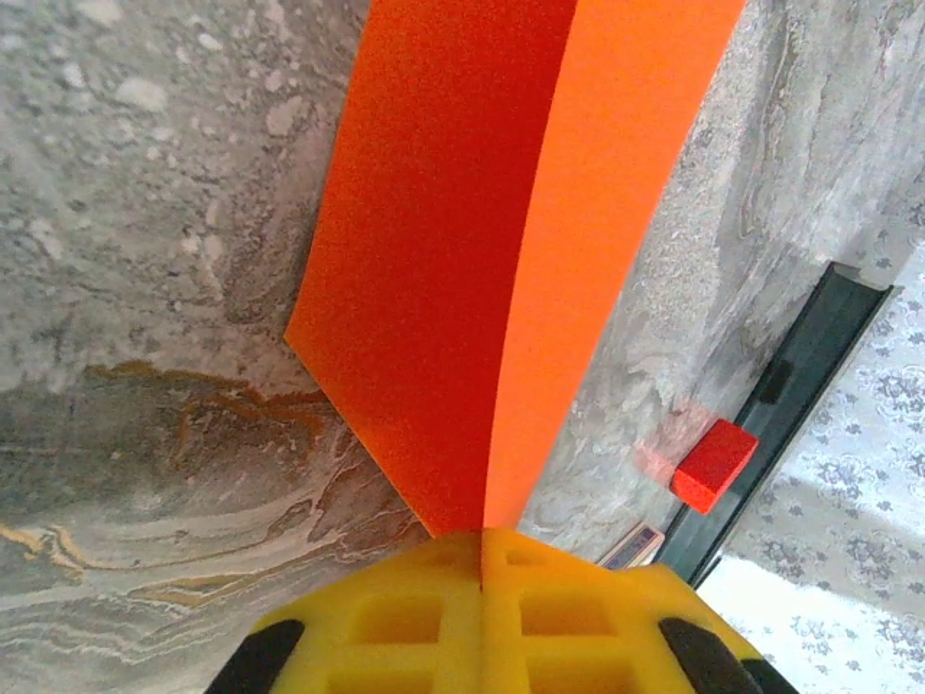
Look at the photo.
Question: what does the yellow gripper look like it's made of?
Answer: It looks like molded or printed plastic or rubber.

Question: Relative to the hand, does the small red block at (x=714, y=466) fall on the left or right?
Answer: right

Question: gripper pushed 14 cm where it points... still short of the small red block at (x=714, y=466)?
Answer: yes

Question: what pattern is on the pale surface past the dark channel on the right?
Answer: small grey floral print

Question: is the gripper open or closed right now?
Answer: closed, yellow fingers together

